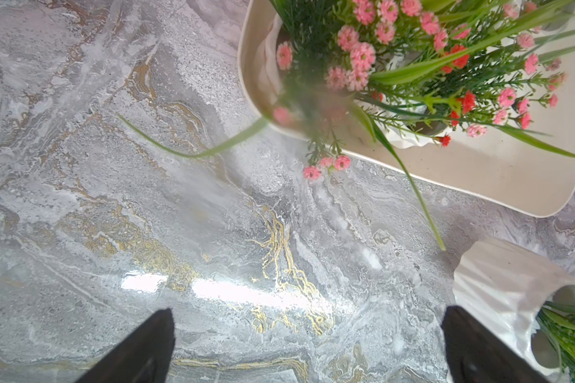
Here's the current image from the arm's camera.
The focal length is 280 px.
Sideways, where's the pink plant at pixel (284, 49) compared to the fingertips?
left by 0.012 m
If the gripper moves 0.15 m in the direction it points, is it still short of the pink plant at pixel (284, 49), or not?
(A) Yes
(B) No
(B) No
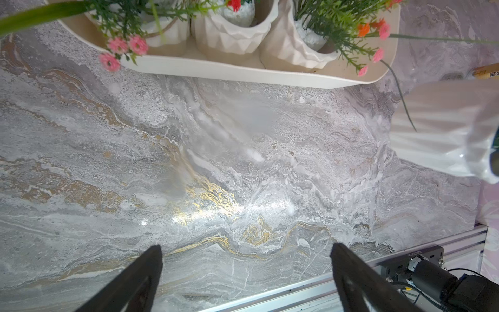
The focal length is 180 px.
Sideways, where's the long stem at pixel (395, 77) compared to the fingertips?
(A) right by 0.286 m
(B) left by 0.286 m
(A) right by 0.286 m
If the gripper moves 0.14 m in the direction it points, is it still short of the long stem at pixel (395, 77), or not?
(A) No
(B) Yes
(B) Yes
